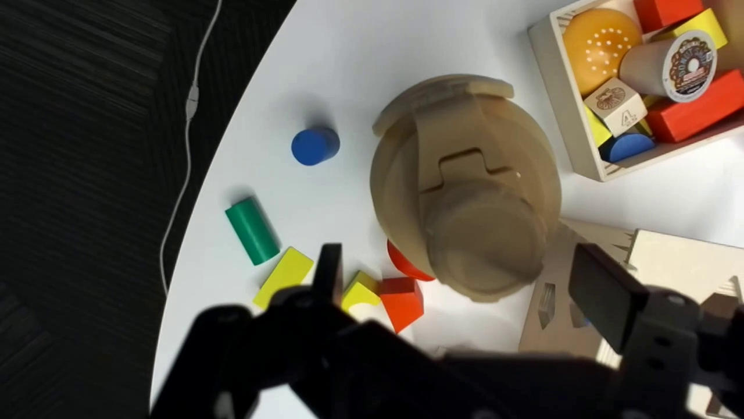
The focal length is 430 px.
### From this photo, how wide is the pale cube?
I'd estimate 4.1 centimetres.

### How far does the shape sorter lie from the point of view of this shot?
Estimated at 26.8 centimetres.

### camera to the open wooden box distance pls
32.9 centimetres from the camera.

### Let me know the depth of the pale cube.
Roughly 33.8 centimetres.

